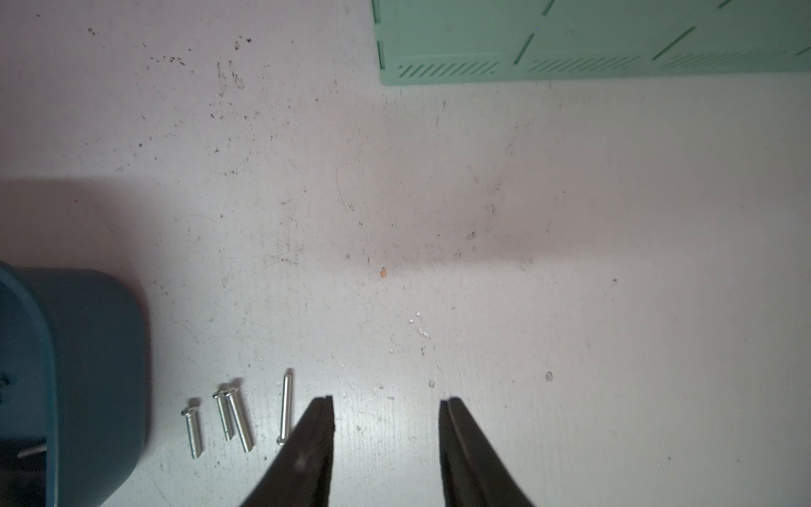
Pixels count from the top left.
1. How far past the fingertips, in the pointing direction, is the green file organizer at column 460, row 43? No need to be exact.
13 cm
2. does the gripper need to shift right to line up with the green file organizer at column 460, row 43
True or false?
True
3. gripper cam: up or down to line up with the green file organizer at column 460, row 43?
Up
